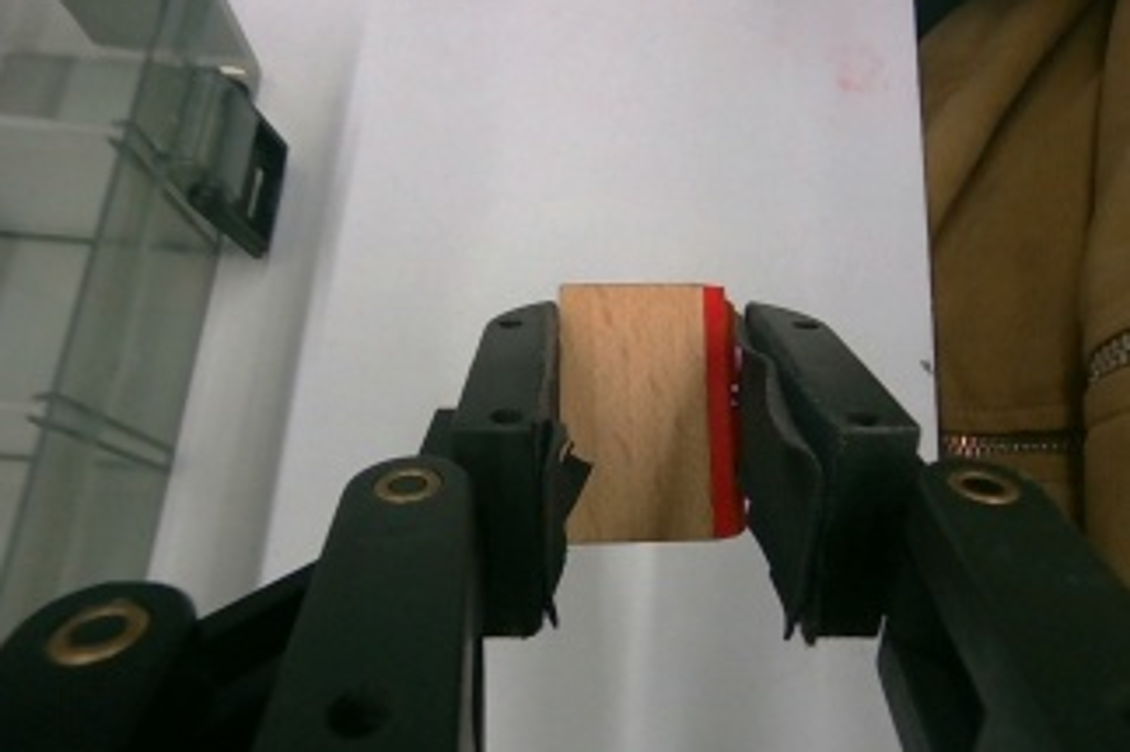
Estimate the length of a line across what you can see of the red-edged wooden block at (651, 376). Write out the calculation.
Actual span: about 3.2 cm
Endpoints: (649, 285), (657, 541)
Span in pixels = sqrt((657 - 649)^2 + (541 - 285)^2) = 256 px
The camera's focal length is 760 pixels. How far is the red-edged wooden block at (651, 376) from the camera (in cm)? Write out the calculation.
Depth = focal length * actual span / span in pixels = 760 * 3.2 / 256 = 9.5 cm
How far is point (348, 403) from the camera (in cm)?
15.7
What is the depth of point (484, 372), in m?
0.084
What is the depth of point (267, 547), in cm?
14.8
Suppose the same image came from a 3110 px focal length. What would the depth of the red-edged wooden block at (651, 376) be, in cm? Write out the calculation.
Depth = focal length * actual span / span in pixels = 3110 * 3.2 / 256 = 38.9 cm
